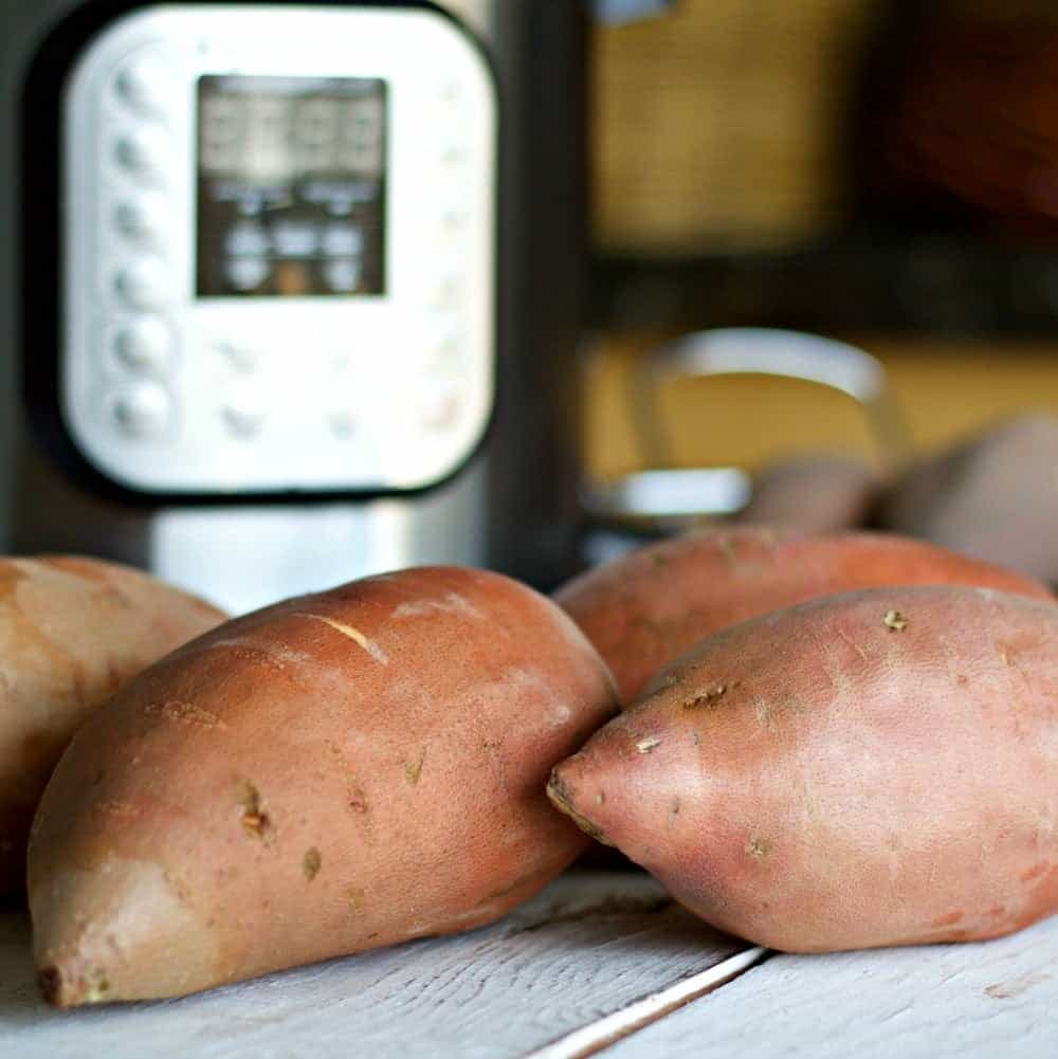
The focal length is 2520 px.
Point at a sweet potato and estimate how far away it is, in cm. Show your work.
Location: (312, 788)
Edges: (33, 919), (597, 657)
Size in the image = sqrt((597 - 33)^2 + (919 - 657)^2) = 622 px
Physical size ≈ 11.8 cm
Depth = focal length * physical size / size in the image = 2520 * 11.8 / 622 = 47.8 cm
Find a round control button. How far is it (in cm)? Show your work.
Location: (142, 409)
Edges: (110, 414), (171, 405)
Size in the image = sqrt((171 - 110)^2 + (414 - 405)^2) = 62 px
Physical size ≈ 1.7 cm
Depth = focal length * physical size / size in the image = 2520 * 1.7 / 62 = 69.1 cm
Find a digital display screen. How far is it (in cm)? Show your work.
Location: (291, 186)
Edges: (289, 296), (293, 78)
Size in the image = sqrt((293 - 289)^2 + (296 - 78)^2) = 218 px
Physical size ≈ 5.8 cm
Depth = focal length * physical size / size in the image = 2520 * 5.8 / 218 = 67.0 cm
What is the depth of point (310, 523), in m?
0.684
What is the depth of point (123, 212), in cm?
66.9
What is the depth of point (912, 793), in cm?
48.8
